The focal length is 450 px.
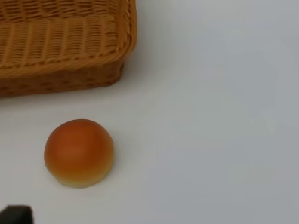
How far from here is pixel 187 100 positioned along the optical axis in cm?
51.4

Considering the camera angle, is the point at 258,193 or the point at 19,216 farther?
the point at 258,193

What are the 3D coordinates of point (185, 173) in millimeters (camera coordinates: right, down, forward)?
(35, 61, 449)

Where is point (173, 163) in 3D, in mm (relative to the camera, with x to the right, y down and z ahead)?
(24, 52, 458)

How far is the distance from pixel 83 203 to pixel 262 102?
22.0cm

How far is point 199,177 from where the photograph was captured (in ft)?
1.451

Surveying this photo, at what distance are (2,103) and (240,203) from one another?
0.304 metres

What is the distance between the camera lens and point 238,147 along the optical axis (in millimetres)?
461

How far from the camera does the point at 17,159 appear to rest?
0.489m

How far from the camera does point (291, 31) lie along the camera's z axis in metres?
0.573

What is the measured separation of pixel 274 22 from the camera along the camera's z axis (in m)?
0.589

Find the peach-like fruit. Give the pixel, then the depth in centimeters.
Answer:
(79, 152), 42.7 centimeters

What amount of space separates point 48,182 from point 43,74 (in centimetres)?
11.3

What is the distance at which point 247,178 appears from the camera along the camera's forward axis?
435mm

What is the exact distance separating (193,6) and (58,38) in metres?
0.190

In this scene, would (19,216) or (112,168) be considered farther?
(112,168)

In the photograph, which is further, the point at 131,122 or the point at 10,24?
the point at 10,24

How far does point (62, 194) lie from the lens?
452 millimetres
